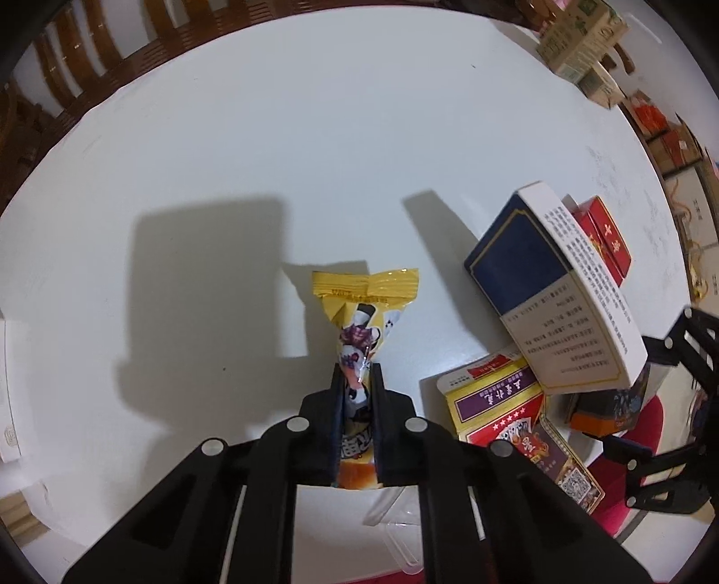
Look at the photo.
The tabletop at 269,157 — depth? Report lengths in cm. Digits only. 13.4
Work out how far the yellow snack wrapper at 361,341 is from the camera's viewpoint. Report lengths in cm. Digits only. 9.8
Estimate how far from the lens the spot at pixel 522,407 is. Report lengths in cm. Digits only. 10.7
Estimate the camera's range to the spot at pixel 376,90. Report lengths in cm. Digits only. 14.2
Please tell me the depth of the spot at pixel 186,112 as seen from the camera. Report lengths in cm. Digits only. 13.4
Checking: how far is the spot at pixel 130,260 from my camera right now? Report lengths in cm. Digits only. 12.4
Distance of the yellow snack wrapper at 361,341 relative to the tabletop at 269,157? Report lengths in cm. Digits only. 11.3
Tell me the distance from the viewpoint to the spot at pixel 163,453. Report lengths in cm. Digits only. 11.6
